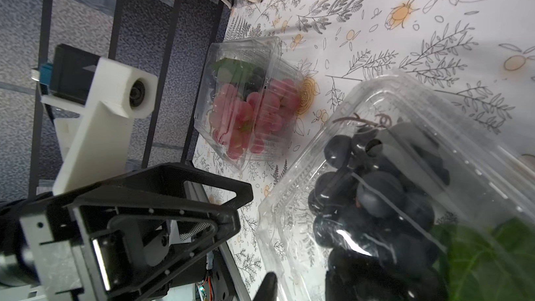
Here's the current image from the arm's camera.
What's the sideways correction so the jaws line up with the red-grape punnet near column 249, row 102 in centimeters? No need to be exact.
5 cm left.

How deep is the red-grape punnet near column 249, row 102 relative to the fingertips, in the gripper's pointing direction in centimeters? No need to be exact.
Roughly 16 cm.

